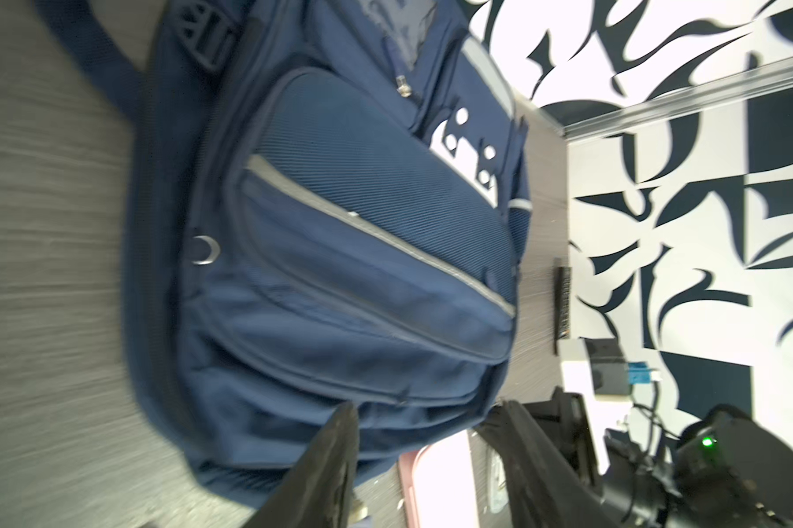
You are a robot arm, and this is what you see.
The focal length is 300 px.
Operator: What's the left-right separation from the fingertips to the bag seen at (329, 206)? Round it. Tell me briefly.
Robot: Probably 2 inches left.
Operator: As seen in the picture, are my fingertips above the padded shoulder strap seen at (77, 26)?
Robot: No.
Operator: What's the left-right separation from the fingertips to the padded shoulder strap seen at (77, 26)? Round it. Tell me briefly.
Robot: Probably 7 inches left.
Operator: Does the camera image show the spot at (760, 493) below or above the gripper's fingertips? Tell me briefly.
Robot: The spot at (760, 493) appears below the gripper's fingertips in the camera image.
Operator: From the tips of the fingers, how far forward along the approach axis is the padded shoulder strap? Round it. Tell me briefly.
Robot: Something like 5 inches.
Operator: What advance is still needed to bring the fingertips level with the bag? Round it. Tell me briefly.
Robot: Close to 4 inches.
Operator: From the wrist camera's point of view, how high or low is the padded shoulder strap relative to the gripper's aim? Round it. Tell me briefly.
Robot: Should be 5 inches up.
